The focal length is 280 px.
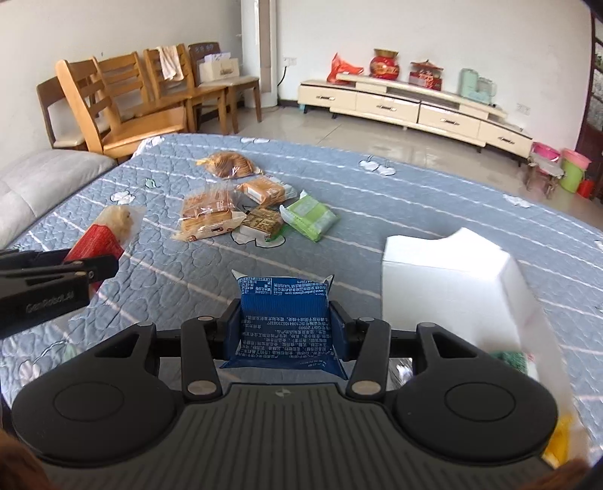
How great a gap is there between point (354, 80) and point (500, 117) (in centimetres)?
134.2

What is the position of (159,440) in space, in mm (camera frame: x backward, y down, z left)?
(-37, 37, 23)

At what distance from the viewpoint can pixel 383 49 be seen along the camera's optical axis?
75.46 inches

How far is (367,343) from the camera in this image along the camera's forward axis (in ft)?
0.256

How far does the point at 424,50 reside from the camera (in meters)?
1.760

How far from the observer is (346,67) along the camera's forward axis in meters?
2.158

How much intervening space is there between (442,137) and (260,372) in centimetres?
255.0

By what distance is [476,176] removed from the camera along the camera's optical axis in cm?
156.6

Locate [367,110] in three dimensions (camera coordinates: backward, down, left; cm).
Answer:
(-215.1, -108.2, -67.5)

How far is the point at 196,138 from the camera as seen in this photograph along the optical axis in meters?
0.589

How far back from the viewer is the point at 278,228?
1.028 feet

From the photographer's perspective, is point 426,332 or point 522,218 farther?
point 522,218

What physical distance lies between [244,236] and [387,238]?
0.154 meters

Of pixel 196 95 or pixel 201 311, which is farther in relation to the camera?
pixel 196 95

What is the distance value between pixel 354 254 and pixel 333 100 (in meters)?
2.340

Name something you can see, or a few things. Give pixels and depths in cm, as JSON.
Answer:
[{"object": "brown pack", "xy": [263, 220], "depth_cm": 31.5}, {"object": "bread pack", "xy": [208, 214], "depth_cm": 31.4}, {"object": "orange pack", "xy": [263, 190], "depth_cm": 33.3}, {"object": "green packet", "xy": [309, 214], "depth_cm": 30.9}, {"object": "blue snack packet", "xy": [284, 320], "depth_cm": 12.0}, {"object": "red-label pack", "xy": [102, 236], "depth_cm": 20.1}]

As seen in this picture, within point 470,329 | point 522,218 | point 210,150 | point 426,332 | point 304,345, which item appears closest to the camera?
point 426,332

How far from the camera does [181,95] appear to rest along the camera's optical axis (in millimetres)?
1606
